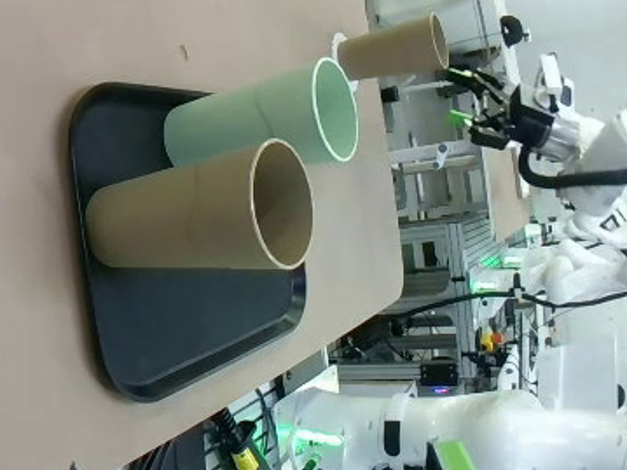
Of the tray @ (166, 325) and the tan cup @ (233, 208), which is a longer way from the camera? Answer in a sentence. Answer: Comparing the tan cup @ (233, 208) and the tray @ (166, 325), the more distant object is the tray.
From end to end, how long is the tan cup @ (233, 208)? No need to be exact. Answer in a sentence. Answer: Judging from the image, the tan cup @ (233, 208) is about 17 cm long.
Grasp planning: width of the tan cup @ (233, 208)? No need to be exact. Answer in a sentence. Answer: The physical width of the tan cup @ (233, 208) comes out to 7 cm.
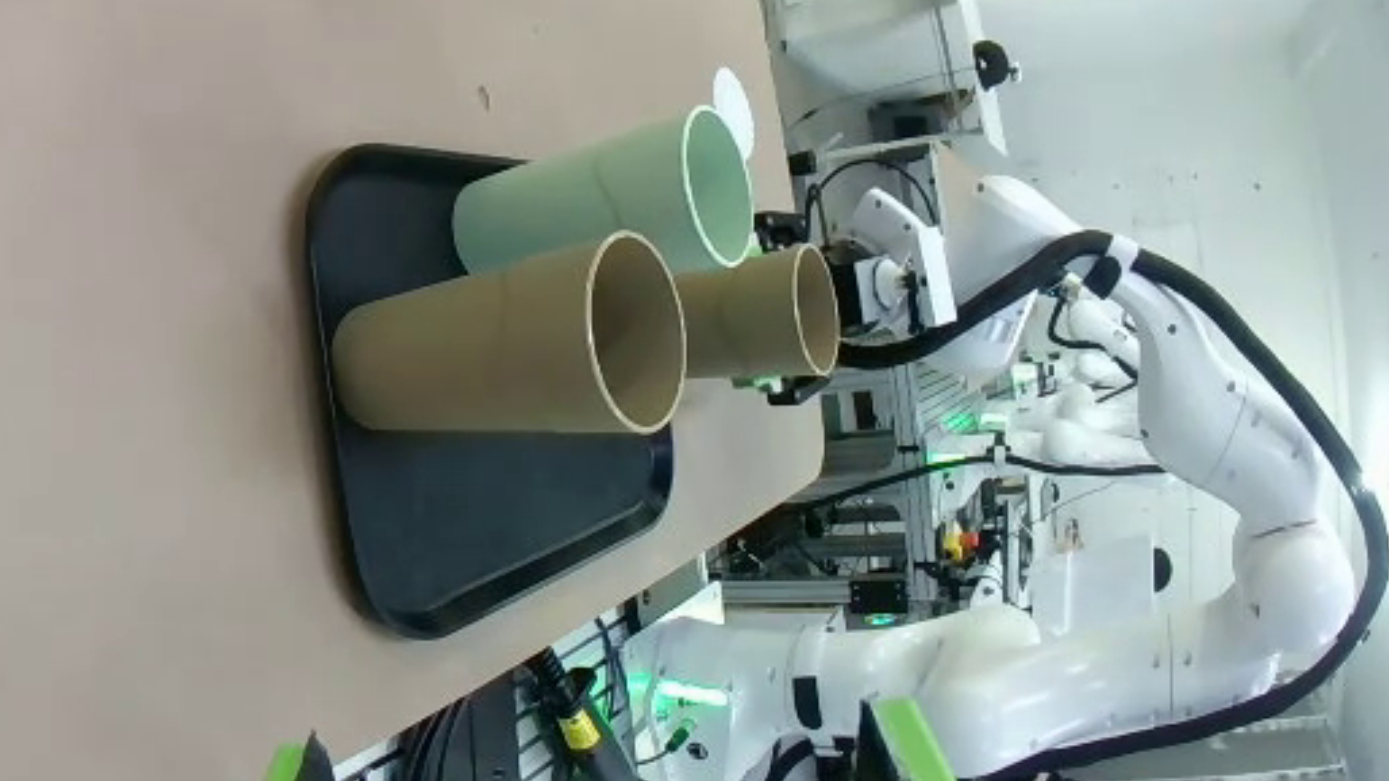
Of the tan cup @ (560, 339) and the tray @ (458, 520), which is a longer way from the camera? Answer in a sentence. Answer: Comparing the tray @ (458, 520) and the tan cup @ (560, 339), the more distant object is the tray.
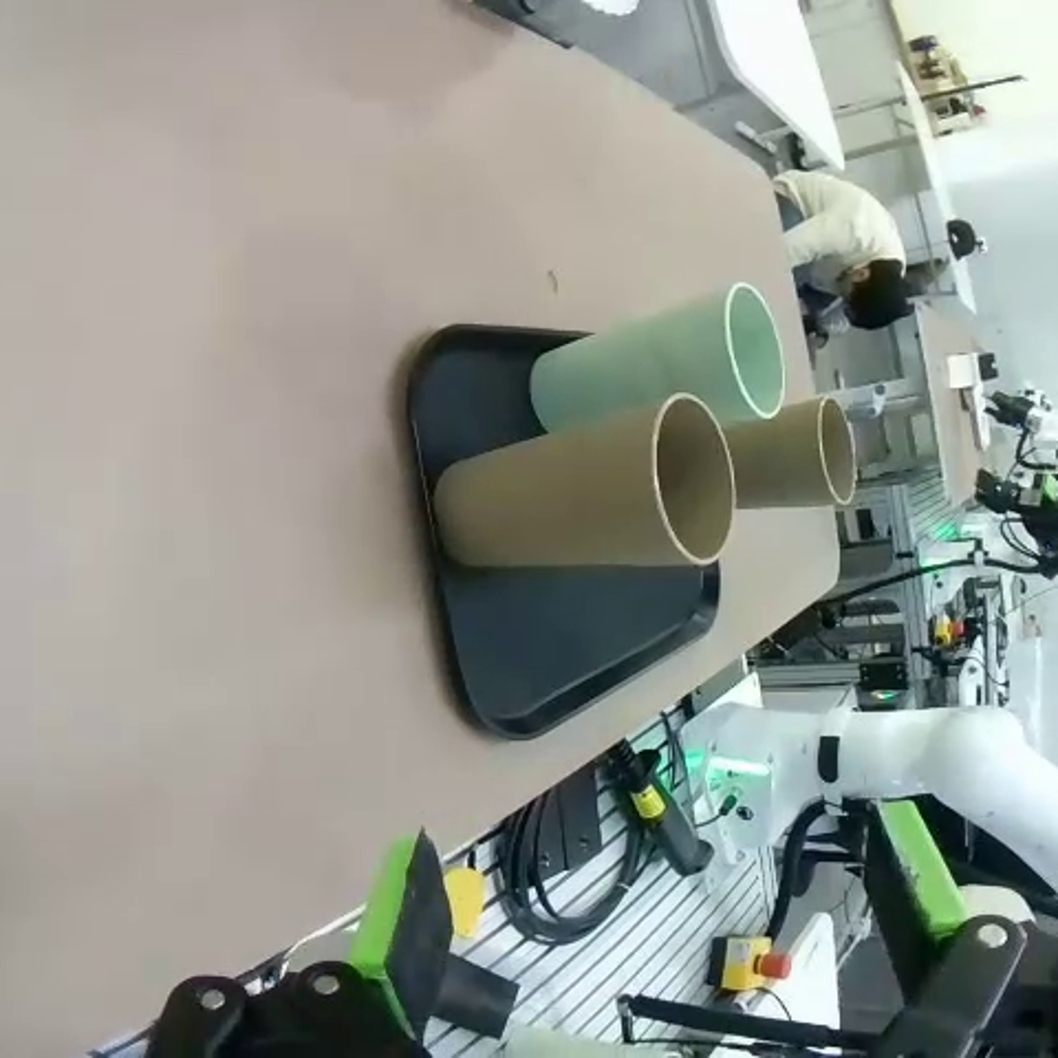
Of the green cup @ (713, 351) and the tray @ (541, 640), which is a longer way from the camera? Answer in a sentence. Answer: Comparing the tray @ (541, 640) and the green cup @ (713, 351), the more distant object is the tray.
